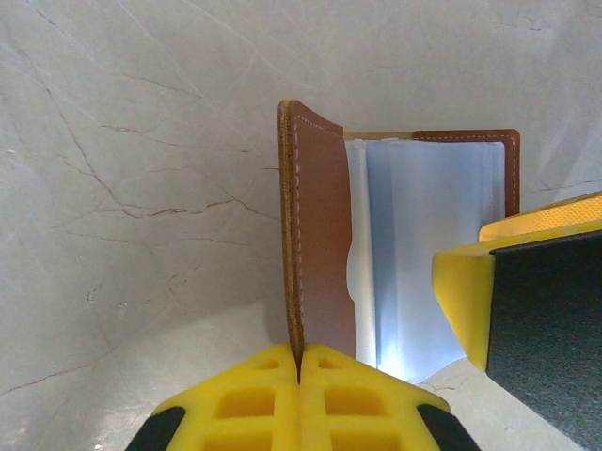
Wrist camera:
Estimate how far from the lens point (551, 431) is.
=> 0.207 metres.
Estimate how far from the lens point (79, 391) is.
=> 0.116 metres.
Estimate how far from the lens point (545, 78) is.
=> 0.187 metres.
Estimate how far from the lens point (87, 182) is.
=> 0.113 metres.
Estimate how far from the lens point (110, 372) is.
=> 0.119 metres.
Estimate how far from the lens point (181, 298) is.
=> 0.126 metres.
